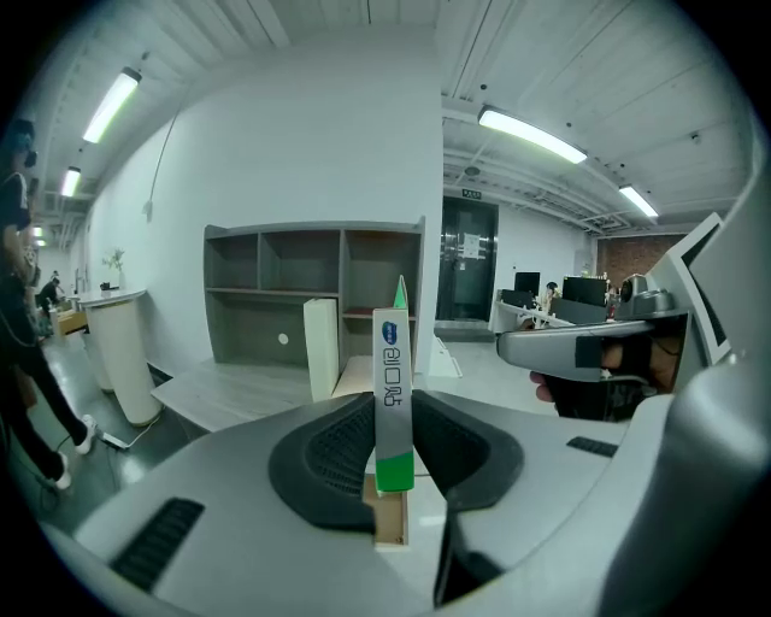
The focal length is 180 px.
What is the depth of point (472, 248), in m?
3.419
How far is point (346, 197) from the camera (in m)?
0.618
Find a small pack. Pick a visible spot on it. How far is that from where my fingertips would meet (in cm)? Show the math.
Where the fingertips would meet: pixel (399, 389), depth ≈ 11.0 cm
Small pack: pixel (392, 372), depth ≈ 10.9 cm
Forward = object depth - fingertip depth = 10.9 - 11.0 = -0.1 cm
Right of the fingertips ≈ -0.5 cm
Down from the fingertips ≈ -1.2 cm
Straight-line distance = √(forward² + right² + down²) = √((-0.1)² + (-0.5)² + (-1.2)²) = 1.3 cm
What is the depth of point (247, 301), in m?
0.689
